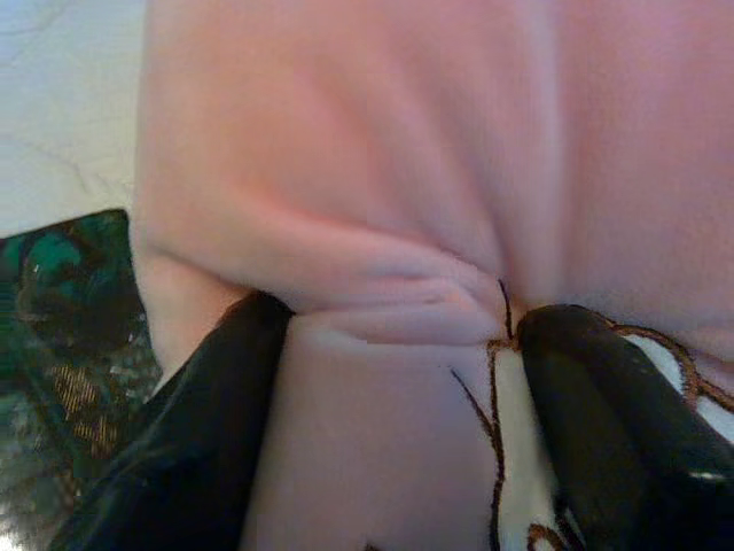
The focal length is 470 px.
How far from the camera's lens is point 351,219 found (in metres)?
0.079

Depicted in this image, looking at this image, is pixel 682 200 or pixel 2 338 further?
pixel 2 338

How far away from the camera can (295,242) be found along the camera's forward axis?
0.256 ft

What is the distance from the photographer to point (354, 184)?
0.255 feet

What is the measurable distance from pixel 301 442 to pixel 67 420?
0.093 meters

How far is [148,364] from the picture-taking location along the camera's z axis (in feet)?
0.458

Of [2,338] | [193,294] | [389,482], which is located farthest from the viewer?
[2,338]

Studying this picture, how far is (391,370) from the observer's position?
7.6 cm

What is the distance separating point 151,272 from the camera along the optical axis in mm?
101

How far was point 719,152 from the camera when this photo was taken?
77 mm

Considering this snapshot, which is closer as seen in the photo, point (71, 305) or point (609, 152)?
point (609, 152)

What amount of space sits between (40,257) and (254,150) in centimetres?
10.3

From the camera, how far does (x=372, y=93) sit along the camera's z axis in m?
0.076

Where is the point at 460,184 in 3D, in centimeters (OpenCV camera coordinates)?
(1.6, -1.6, 7.9)

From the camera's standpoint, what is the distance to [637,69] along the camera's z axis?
0.248 ft

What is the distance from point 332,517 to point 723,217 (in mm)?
81

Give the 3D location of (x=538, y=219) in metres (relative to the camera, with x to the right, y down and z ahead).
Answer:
(0.030, -0.010, 0.083)

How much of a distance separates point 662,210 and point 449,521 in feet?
0.211

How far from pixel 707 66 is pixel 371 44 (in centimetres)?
5.5

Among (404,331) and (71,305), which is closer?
(404,331)

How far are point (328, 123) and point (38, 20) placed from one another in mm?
189

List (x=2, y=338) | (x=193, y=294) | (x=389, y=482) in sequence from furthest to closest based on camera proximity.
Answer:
(x=2, y=338), (x=193, y=294), (x=389, y=482)

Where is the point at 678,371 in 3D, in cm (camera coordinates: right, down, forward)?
(5.8, 1.7, 8.5)
